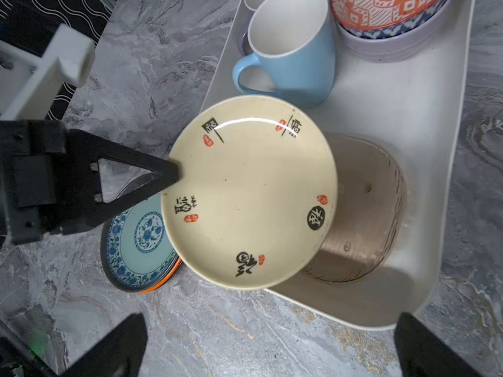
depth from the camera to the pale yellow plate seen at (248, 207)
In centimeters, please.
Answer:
22.3 cm or so.
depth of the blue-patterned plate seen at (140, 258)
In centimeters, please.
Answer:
35.5 cm or so.
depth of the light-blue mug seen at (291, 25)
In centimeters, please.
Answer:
28.6 cm or so.
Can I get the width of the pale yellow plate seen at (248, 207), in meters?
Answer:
I'd put it at 0.140 m.
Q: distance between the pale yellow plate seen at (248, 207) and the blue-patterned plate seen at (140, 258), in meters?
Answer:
It comes to 0.222 m.
